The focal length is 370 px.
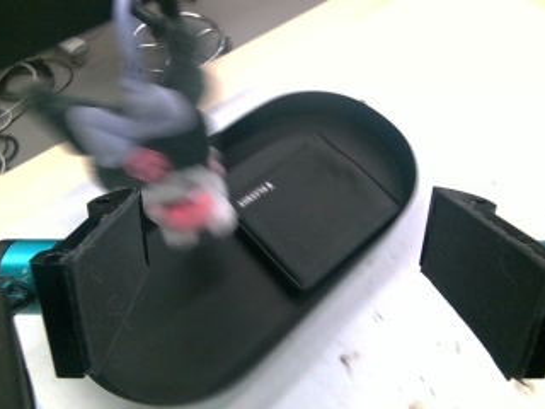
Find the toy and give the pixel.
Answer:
(162,161)

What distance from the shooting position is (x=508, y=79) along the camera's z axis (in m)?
0.405

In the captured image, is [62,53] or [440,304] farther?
[62,53]

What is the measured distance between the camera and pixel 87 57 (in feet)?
4.400

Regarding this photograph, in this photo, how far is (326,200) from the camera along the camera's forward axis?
29.8cm

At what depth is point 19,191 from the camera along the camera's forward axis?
0.324m

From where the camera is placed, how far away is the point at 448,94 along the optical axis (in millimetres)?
390

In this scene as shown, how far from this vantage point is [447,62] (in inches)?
16.38

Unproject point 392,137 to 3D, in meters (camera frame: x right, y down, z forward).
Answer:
(0.102, -0.058, 0.323)

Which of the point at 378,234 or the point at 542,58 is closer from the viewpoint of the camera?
the point at 378,234

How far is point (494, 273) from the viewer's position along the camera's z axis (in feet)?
0.263

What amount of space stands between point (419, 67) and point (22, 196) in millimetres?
421

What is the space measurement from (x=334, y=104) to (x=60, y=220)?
0.849 ft

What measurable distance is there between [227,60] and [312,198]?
0.722 ft

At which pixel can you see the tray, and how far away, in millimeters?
(402,145), 315 millimeters

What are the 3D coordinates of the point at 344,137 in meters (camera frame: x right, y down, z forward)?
(0.066, -0.062, 0.346)

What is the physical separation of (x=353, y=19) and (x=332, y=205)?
0.282 meters

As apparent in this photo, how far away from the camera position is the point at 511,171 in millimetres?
342

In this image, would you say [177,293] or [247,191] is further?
[247,191]
